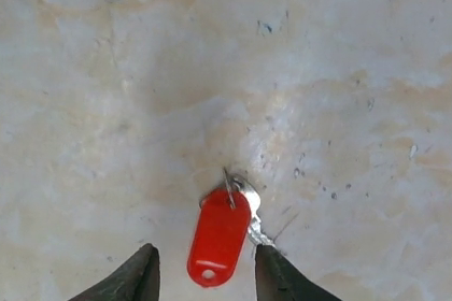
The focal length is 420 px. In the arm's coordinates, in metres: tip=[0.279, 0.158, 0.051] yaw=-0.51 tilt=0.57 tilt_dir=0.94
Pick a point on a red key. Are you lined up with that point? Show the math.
Red key: pixel (222, 226)
Spot straight below the gripper: (204, 216)
Offset right in the image ≈ 0.008 m
Offset up in the image ≈ -0.004 m
Image right, in the arm's axes = (cos(yaw), sin(yaw)) = (cos(-0.51), sin(-0.51)) = (0.873, -0.488)
Image up, in the arm's axes = (-sin(yaw), cos(yaw)) = (0.488, 0.873)
Move = offset right · image right + offset up · image up = 0.008 · (0.873, -0.488) + (-0.004) · (0.488, 0.873) = (0.005, -0.007) m
New position = tip + move = (0.279, 0.158) + (0.005, -0.007) = (0.284, 0.151) m
Distance to move = √(0.005² + (-0.007)²) = 0.009 m
Lined up (within 0.02 m)? 0.009 < 0.02, so yes
